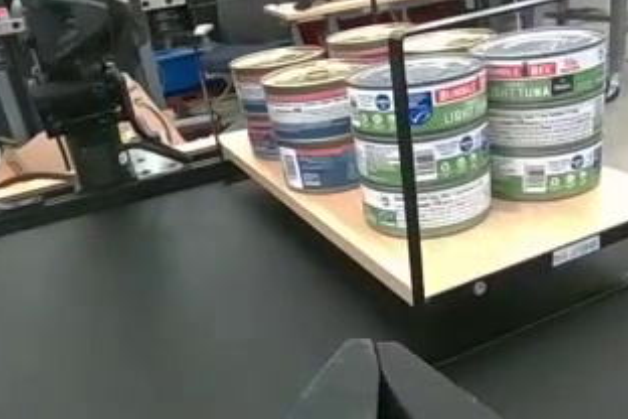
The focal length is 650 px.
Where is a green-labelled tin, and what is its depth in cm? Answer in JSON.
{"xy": [546, 176], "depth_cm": 41.1}
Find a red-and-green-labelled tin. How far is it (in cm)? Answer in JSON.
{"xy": [546, 61], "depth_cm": 38.2}
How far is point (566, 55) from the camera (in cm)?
37.9
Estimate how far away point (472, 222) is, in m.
0.40
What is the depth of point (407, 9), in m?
3.41
